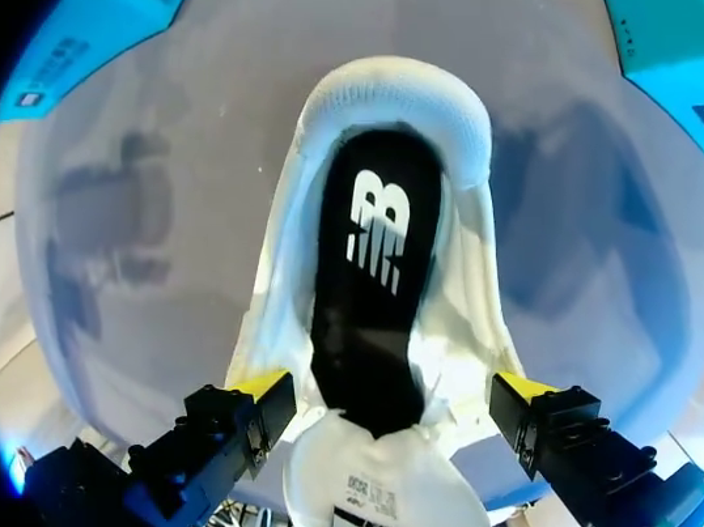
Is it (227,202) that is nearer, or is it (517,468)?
(227,202)

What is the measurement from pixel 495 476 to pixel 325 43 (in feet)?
1.603

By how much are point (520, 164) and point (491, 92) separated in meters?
0.053

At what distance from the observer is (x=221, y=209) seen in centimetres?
17.6

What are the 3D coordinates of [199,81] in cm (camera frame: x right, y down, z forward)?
(-12.1, -13.5, 15.1)

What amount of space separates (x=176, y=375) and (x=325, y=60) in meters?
0.305

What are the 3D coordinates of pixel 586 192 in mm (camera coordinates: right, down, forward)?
(175, -58, 148)

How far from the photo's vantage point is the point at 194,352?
214 mm

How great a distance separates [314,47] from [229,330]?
215 mm

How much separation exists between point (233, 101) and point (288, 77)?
0.136 ft

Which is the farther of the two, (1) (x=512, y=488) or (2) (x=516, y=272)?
(1) (x=512, y=488)

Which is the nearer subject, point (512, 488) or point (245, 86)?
point (245, 86)

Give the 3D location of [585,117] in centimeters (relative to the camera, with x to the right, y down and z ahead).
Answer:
(17.2, -11.8, 13.1)

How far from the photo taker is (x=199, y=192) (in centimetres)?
17.4

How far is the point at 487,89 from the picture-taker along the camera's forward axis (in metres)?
0.139

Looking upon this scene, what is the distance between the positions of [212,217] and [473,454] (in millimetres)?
340

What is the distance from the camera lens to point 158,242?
18.7cm

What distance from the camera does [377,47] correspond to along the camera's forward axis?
13.8 cm

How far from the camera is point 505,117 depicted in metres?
0.143

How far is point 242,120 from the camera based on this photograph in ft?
0.520

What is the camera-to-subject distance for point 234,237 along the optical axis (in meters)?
0.181
